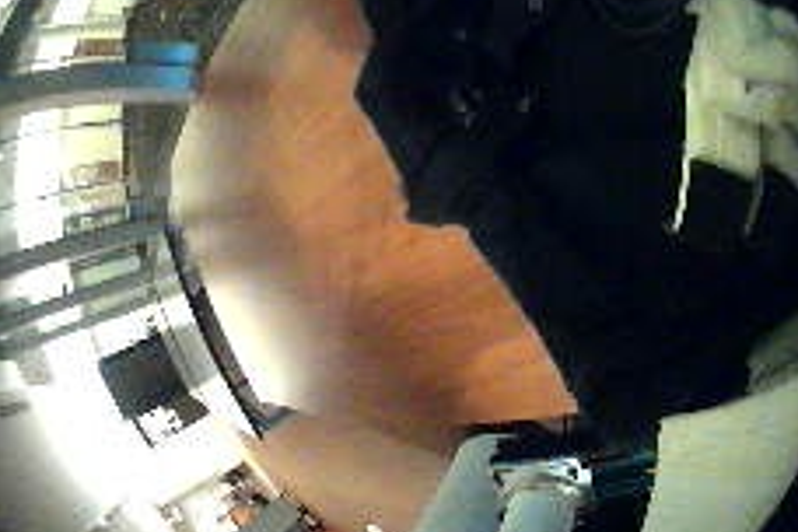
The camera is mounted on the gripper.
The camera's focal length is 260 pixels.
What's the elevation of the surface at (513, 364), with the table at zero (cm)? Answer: 0.0
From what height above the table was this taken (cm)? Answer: 17.8
